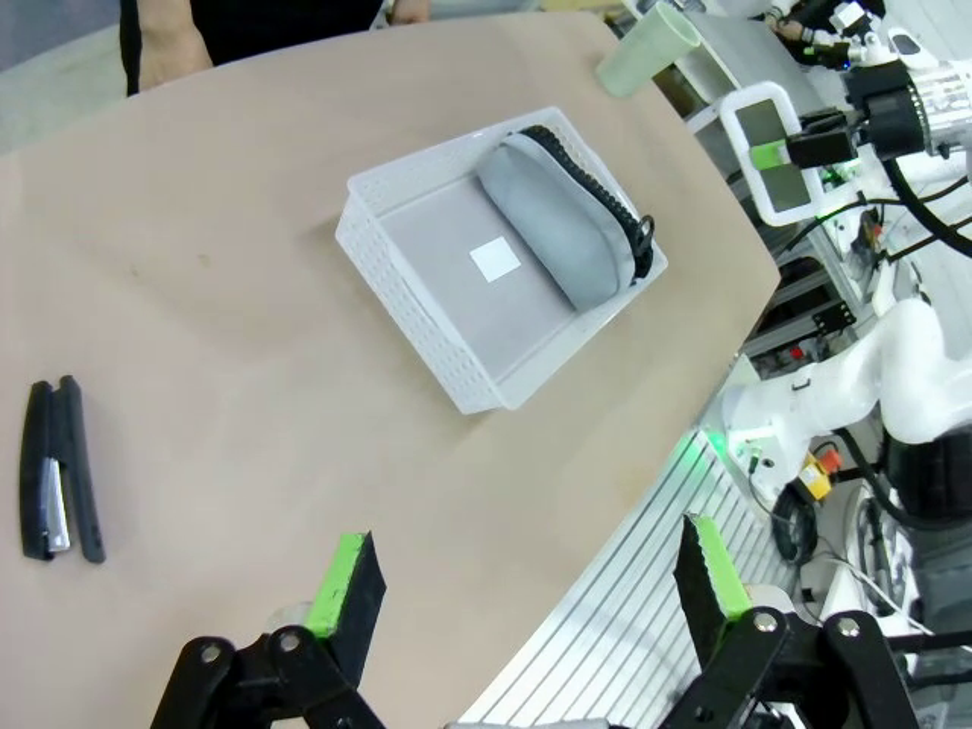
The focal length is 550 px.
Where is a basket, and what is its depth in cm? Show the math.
Pixel: (416, 211)
Opposite edges: (431, 148), (577, 350)
Size in the image = √((577 − 431)² + (350 − 148)²) = 249 px
Physical size ≈ 21.3 cm
Depth = focal length × physical size ÷ size in the image = 550 × 21.3 ÷ 249 = 47.0 cm
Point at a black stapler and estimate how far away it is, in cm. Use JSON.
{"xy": [52, 447], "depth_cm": 27.0}
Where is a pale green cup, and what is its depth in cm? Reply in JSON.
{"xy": [662, 37], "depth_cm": 64.3}
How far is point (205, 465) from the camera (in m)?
0.347
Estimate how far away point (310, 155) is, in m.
0.460
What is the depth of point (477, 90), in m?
0.605
